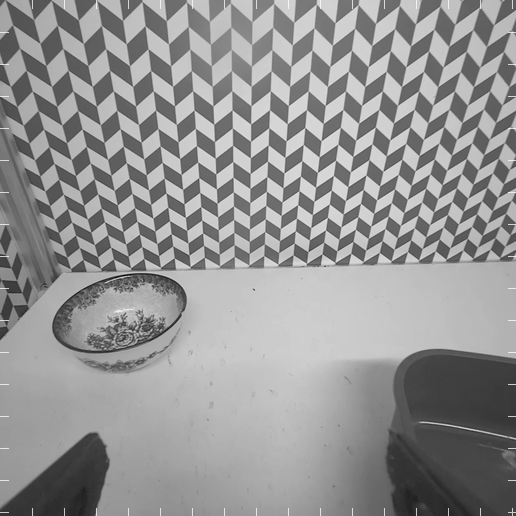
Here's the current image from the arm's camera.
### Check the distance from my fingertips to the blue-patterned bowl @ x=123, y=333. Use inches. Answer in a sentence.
The fingertips are 11.0 inches from the blue-patterned bowl @ x=123, y=333.

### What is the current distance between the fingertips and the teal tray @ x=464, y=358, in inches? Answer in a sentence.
It measures 8.7 inches.

